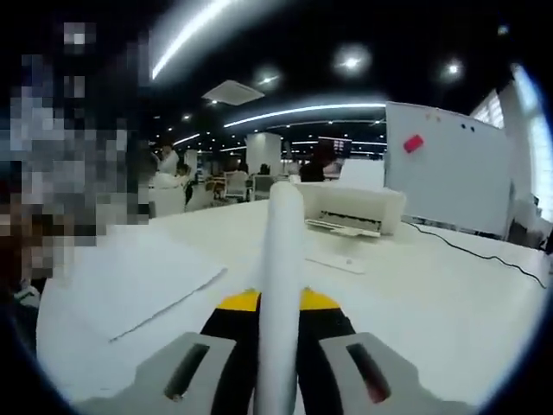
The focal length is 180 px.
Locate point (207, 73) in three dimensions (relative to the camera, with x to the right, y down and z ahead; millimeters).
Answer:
(-1196, -2353, 2317)

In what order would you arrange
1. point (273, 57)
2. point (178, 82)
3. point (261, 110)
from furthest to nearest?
point (261, 110) > point (178, 82) > point (273, 57)

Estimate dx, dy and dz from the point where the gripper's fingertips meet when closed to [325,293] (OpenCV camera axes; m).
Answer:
(0.068, 0.081, 0.143)

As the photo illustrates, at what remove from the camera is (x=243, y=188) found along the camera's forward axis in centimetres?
364.8

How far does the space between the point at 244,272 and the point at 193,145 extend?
17.574 ft

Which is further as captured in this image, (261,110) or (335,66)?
(261,110)

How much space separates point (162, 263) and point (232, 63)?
3.085 m

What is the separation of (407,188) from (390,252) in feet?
1.696

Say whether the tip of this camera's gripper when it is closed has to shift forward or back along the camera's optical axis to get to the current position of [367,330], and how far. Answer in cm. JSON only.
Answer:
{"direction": "forward", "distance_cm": 5.1}

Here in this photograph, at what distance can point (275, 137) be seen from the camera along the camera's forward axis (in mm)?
5846

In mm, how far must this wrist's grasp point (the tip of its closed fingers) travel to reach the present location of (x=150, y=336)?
194

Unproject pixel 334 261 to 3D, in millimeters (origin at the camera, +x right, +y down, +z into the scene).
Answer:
(128, 114, 380)

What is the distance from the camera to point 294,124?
17.402ft

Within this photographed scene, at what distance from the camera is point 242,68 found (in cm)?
231.9

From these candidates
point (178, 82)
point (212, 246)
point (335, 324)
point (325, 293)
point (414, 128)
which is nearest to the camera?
point (335, 324)

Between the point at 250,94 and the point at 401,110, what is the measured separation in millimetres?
3040

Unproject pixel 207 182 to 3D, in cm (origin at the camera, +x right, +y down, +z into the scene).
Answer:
(-174.5, -69.2, 432.0)

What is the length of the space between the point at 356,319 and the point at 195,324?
0.216 m

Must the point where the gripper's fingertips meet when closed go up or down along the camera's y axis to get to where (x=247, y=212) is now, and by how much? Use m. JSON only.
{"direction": "up", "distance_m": 0.047}

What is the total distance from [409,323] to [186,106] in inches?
187.15

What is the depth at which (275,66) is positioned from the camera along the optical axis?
230.7cm

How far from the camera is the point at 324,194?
0.662 metres

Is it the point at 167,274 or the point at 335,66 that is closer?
the point at 167,274

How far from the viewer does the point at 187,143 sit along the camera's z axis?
459.5 cm

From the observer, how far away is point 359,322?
0.195 meters

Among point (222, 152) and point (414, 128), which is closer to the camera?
point (414, 128)

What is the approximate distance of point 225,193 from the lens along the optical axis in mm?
3887
